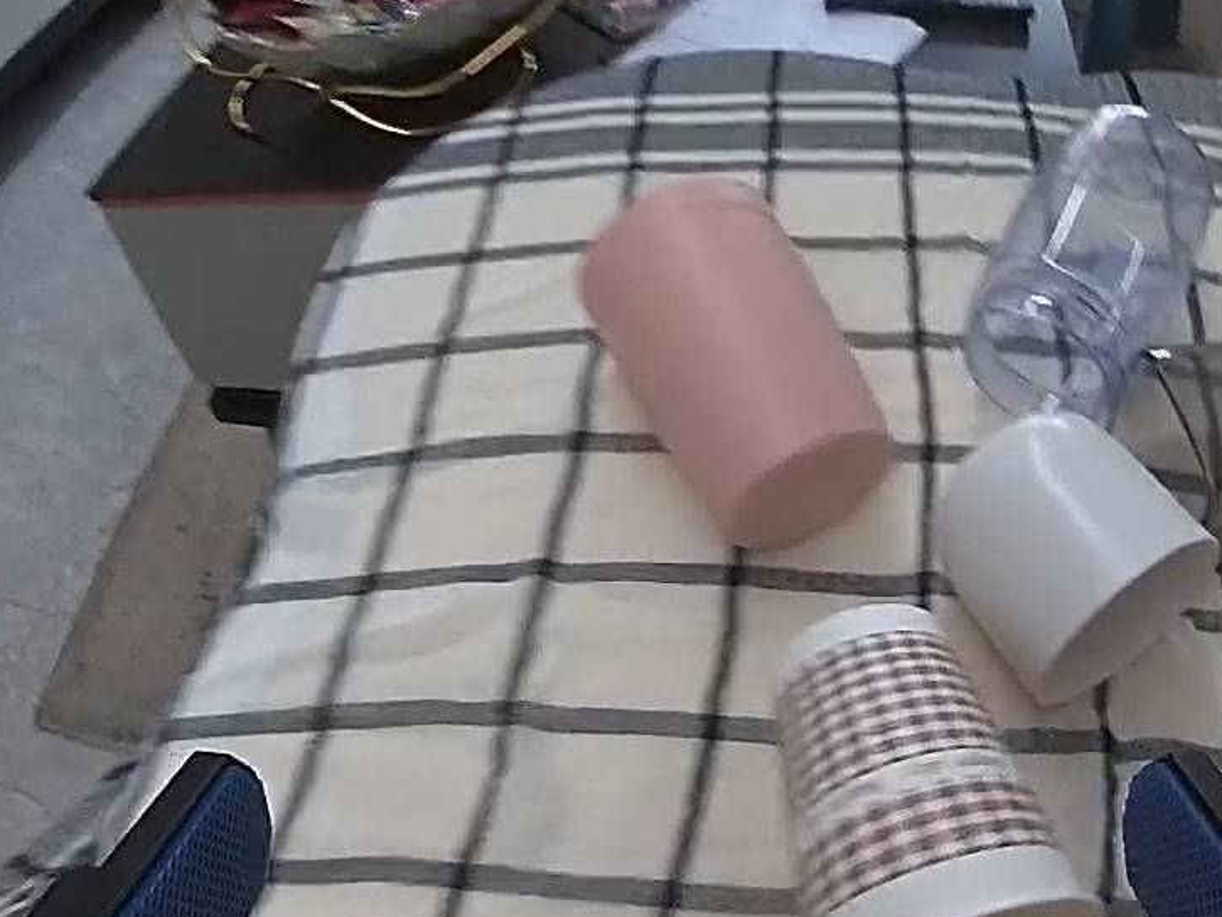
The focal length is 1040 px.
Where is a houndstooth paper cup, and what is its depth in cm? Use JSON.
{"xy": [937, 879], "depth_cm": 20.2}
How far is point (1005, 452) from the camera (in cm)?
28.3
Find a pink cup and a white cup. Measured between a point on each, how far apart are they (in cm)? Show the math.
Pink cup: at (693, 285), depth ~ 31.7 cm
White cup: at (1059, 535), depth ~ 26.3 cm
Gap across the image ~ 12.2 cm
Depth gap = 31.7 - 26.3 = 5.4 cm
Straight-line distance = sqrt(gap across the image**2 + depth gap**2) = sqrt(12.2**2 + 5.4**2) = 13.3 cm
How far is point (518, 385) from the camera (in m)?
0.382
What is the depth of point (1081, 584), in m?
0.254
